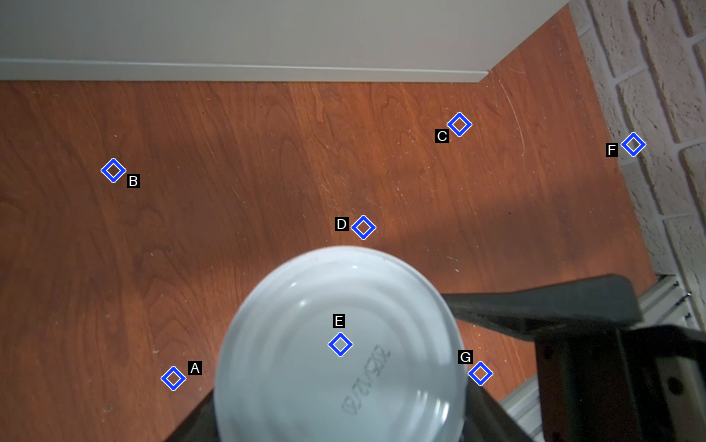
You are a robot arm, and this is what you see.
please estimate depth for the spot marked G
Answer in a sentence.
Relative to the camera, the spot marked G sits at a depth of 30.6 centimetres.
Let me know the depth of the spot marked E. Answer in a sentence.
The picture puts the spot marked E at a depth of 7.6 centimetres.
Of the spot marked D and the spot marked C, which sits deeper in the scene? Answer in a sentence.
Comparing how far the spot marked D and the spot marked C are from the camera, the farther is the spot marked C.
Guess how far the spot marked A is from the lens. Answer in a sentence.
The spot marked A has a depth from the camera of 20.4 centimetres.
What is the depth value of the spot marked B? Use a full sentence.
The distance from the camera to the spot marked B comes out to 20.9 centimetres.
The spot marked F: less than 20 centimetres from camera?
Nope.
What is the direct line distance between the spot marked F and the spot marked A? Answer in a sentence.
The segment joining the spot marked F and the spot marked A has a length of 81.0 centimetres.
